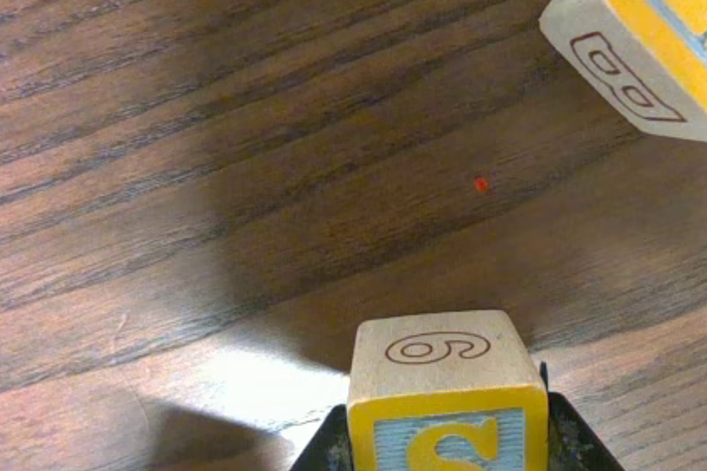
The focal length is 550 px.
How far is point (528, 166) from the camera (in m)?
0.10
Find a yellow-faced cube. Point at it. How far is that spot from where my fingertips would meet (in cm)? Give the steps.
Where the fingertips would meet: at (436, 450), depth ≈ 9.5 cm
Yellow-faced cube: at (448, 389), depth ≈ 8.1 cm
Forward = object depth − fingertip depth = 8.1 − 9.5 = -1.4 cm
Right of the fingertips ≈ 0.2 cm
Down from the fingertips ≈ -1.4 cm
Straight-line distance = √(forward² + right² + down²) = √((-1.4)² + 0.2² + (-1.4)²) = 2.0 cm
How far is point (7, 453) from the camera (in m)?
0.11
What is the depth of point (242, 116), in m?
0.10
